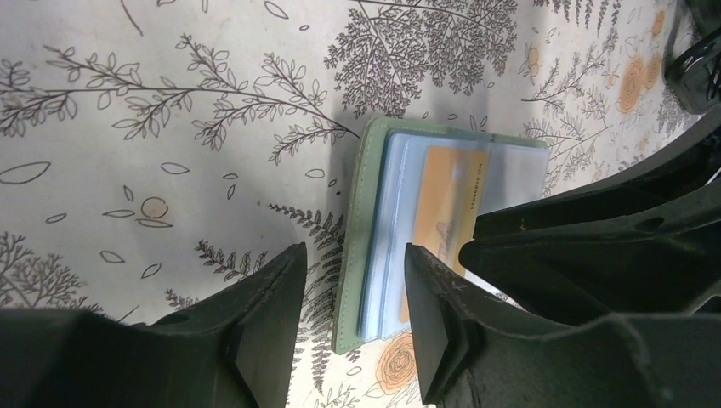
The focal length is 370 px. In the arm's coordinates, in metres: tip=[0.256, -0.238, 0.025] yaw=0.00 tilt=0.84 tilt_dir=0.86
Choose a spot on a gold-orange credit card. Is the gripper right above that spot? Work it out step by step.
Gold-orange credit card: at (454, 167)
Where the gripper would land: (346, 248)
Error right in the image ≈ 0.060 m
Error up in the image ≈ 0.029 m
Image right, in the arm's axes = (cos(yaw), sin(yaw)) = (cos(0.00), sin(0.00)) = (1.000, 0.000)
Image up, in the arm's axes = (-sin(yaw), cos(yaw)) = (0.000, 1.000)
Move = error right × image right + error up × image up = 0.060 × (1.000, 0.000) + 0.029 × (0.000, 1.000) = (0.060, 0.029) m
Target = tip + move = (0.256, -0.238) + (0.060, 0.029) = (0.316, -0.209) m
Length of the move = √(0.060² + 0.029²) = 0.067 m
Lined up (within 0.02 m)? 0.067 ≥ 0.02, so no
